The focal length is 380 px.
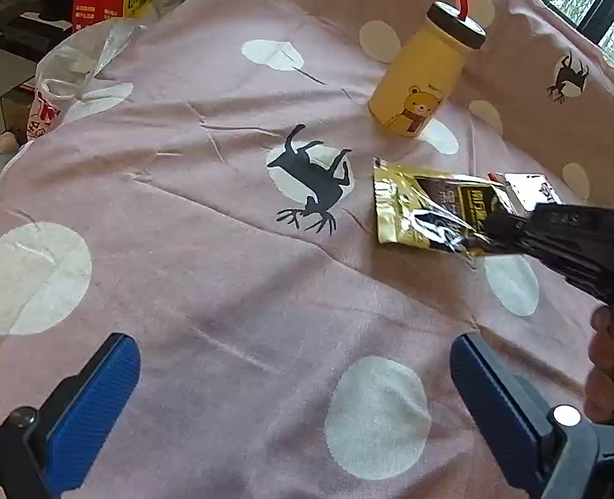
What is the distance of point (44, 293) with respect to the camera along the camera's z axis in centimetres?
15.1

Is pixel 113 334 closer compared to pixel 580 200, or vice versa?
pixel 113 334

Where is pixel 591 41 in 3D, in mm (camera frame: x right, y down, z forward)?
(971, -683, 842)

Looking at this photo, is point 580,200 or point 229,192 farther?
point 580,200

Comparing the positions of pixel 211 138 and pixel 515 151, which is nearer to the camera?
pixel 211 138

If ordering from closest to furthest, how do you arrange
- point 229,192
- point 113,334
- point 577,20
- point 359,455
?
1. point 113,334
2. point 359,455
3. point 229,192
4. point 577,20

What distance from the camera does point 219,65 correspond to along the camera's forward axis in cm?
31.1

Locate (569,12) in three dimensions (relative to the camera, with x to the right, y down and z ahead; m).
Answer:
(0.913, -0.797, 0.857)

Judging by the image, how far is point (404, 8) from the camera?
456mm

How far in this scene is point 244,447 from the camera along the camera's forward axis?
0.149 metres

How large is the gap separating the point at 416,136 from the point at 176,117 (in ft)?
0.804

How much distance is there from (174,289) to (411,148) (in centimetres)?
26.9

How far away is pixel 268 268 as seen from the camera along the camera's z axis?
21.2 centimetres

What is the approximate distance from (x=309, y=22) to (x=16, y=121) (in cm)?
48.0

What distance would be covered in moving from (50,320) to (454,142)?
1.385ft

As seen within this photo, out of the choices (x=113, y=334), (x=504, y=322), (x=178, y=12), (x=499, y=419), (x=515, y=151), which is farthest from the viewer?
(x=515, y=151)

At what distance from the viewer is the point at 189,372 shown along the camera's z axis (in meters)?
0.162

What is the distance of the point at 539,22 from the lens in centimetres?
44.3

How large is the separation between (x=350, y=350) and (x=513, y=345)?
14.6cm

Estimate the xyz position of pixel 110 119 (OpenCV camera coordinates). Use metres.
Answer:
(-0.136, -0.089, 0.224)

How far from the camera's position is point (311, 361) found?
188mm

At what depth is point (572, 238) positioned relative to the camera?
15.9 cm

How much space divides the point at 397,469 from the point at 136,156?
23.9cm
